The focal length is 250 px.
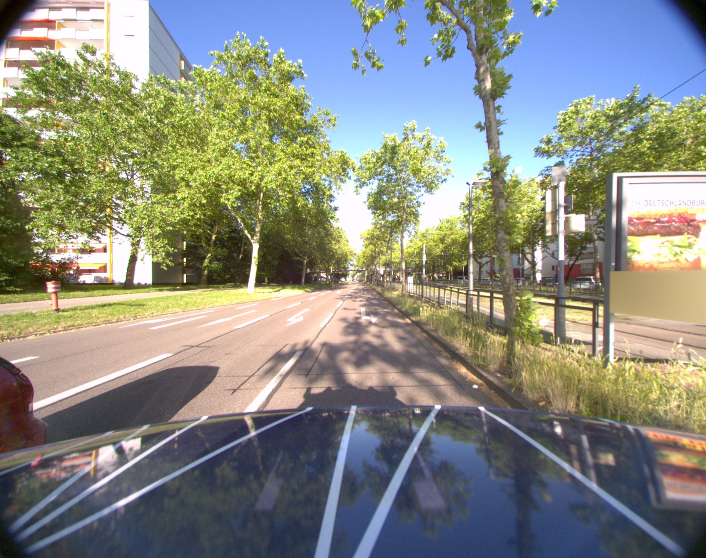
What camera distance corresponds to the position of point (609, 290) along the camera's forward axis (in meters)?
3.25

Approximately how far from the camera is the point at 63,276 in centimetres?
1746

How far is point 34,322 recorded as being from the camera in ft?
28.6

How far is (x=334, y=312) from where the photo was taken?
12.7 meters

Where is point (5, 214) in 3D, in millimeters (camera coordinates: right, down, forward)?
(-19272, -3719, 13674)

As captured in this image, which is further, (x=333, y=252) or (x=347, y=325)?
(x=333, y=252)

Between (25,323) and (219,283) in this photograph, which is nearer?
(25,323)

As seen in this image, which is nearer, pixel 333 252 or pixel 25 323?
pixel 25 323

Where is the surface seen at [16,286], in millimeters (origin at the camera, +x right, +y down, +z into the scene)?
(-18734, 249, 13741)

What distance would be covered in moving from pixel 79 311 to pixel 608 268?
17.1m

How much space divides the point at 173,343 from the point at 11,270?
1547 cm

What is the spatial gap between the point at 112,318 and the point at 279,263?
45.0 m

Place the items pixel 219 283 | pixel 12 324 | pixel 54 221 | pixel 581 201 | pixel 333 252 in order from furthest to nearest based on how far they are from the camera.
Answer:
pixel 333 252
pixel 219 283
pixel 581 201
pixel 54 221
pixel 12 324

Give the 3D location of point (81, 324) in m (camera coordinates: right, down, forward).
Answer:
(-10.12, 1.56, 9.20)

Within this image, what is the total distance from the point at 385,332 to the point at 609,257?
5.42 metres

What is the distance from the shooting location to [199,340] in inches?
293

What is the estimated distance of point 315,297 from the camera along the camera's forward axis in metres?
23.7

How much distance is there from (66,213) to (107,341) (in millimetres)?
12571

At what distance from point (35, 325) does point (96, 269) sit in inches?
1493

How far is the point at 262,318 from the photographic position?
37.7 feet

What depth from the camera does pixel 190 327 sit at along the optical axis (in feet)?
31.1

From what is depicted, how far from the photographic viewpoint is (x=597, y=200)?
17997 millimetres

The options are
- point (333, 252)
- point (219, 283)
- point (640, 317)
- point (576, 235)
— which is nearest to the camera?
point (640, 317)
